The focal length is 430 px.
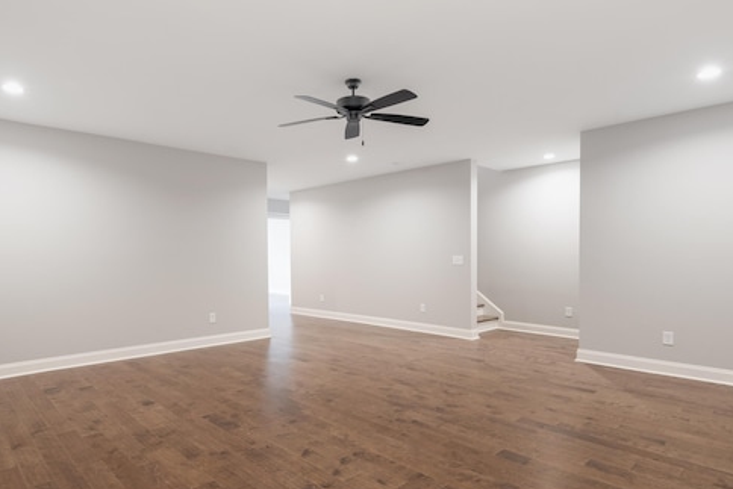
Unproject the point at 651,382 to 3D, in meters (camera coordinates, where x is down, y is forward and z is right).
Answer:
(1.36, 4.44, 2.77)

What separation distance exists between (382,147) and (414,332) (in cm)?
304

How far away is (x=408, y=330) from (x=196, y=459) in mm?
4987

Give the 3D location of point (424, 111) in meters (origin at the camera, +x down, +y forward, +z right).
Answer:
(-1.33, 4.44, 0.56)

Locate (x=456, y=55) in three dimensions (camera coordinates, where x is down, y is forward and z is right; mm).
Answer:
(-1358, 3236, 632)

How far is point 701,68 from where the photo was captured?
3.68m

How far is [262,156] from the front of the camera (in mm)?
6171

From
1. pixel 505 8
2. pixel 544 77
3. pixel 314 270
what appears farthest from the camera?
pixel 314 270

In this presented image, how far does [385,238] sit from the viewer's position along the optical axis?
7661 mm

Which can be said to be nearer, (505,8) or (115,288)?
(505,8)

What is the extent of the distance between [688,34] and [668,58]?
37 cm

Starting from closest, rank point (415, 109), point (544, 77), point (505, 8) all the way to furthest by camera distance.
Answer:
point (505, 8) → point (544, 77) → point (415, 109)

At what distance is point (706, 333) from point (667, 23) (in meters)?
3.13

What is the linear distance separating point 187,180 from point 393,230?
351 cm

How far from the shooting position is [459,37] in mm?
2969

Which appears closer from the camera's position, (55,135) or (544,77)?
(544,77)

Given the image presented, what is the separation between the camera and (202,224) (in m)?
5.81

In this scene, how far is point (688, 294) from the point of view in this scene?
463cm

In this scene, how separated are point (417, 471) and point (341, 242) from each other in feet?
19.8

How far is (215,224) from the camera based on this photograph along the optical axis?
19.5ft

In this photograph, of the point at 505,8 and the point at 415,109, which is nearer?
the point at 505,8

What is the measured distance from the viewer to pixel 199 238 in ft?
18.9

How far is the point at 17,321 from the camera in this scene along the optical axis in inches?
164
